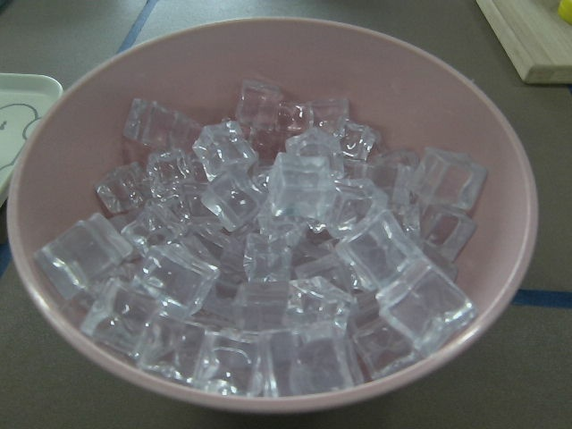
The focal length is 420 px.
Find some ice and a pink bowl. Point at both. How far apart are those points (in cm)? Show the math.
Ice: pixel (90, 249), depth ≈ 15.3 cm
Pink bowl: pixel (402, 91), depth ≈ 21.0 cm
Difference in the image plane ≈ 15.1 cm
Depth difference = 21.0 - 15.3 = 5.7 cm
Straight-line distance = √(difference in the image plane² + depth difference²) = √(15.1² + 5.7²) = 16.1 cm
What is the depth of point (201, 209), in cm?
19.9
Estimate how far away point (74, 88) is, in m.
0.186
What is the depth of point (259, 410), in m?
0.109
